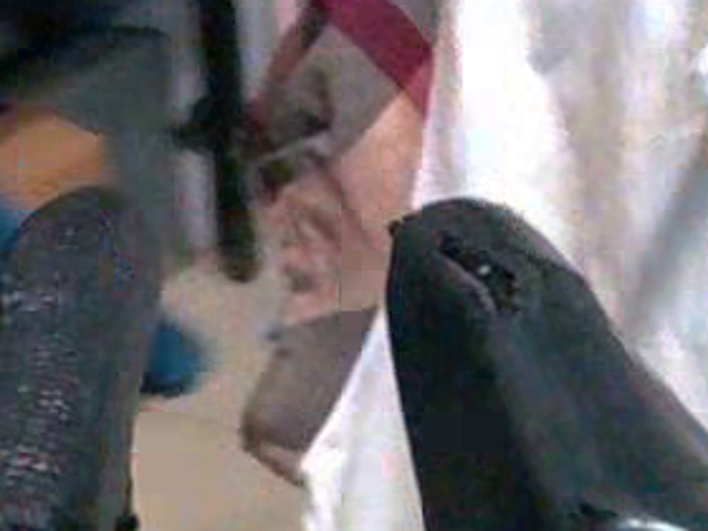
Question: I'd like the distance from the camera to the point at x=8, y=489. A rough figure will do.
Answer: 0.06 m

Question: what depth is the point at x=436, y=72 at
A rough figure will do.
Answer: 0.34 m

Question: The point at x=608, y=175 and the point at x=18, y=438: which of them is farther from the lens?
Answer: The point at x=608, y=175

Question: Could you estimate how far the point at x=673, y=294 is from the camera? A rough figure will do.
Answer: 0.32 m

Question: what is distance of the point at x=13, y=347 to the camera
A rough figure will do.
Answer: 0.07 m

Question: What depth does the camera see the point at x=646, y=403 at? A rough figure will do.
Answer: 0.07 m

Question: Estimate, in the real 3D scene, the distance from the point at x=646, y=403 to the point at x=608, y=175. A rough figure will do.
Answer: 0.26 m

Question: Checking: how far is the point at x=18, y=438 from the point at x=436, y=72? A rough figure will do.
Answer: 0.29 m

